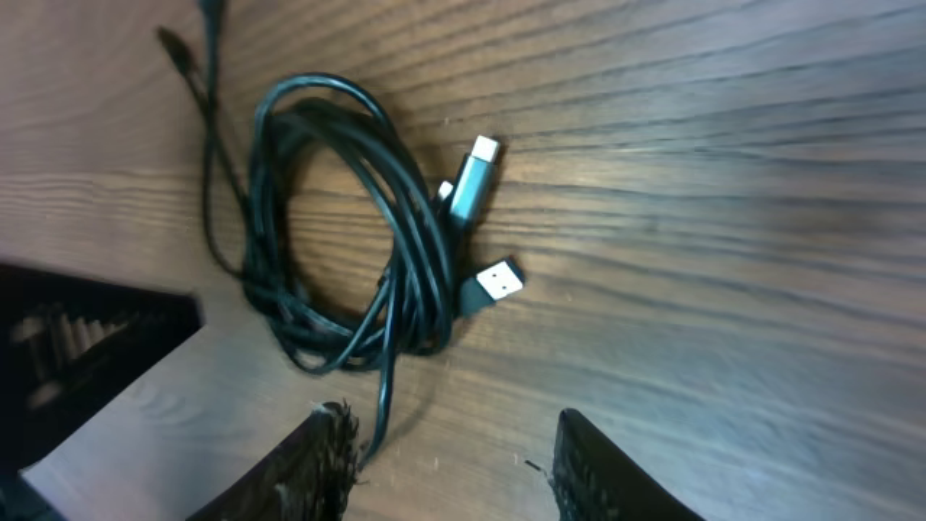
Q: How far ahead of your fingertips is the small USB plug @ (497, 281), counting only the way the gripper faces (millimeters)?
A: 75 millimeters
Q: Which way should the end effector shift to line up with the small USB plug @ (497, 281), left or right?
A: right
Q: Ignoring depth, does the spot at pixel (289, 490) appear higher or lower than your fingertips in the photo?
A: lower
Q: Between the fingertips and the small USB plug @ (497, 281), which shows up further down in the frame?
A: the fingertips
